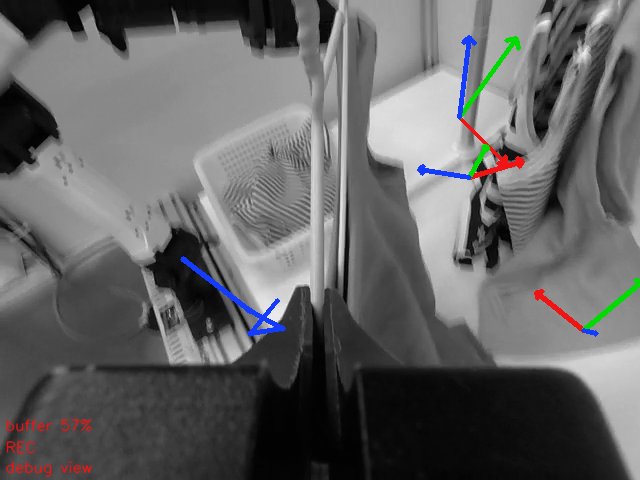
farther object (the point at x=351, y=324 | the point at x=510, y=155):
The point at x=510, y=155
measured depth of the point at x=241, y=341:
632 mm
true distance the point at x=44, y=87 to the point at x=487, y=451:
848 mm
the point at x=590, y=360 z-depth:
501 mm
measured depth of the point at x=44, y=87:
661 mm
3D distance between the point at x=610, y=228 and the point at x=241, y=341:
524 mm
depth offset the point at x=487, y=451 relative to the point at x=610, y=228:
-400 mm
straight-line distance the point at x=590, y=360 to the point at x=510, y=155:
287 mm
